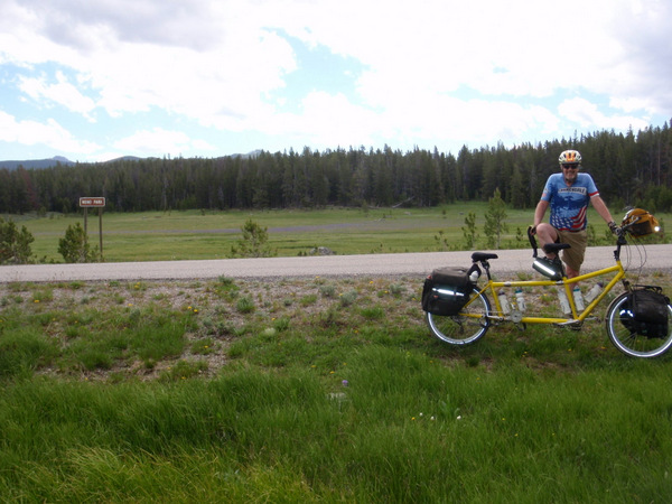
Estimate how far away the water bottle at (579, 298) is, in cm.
569.1
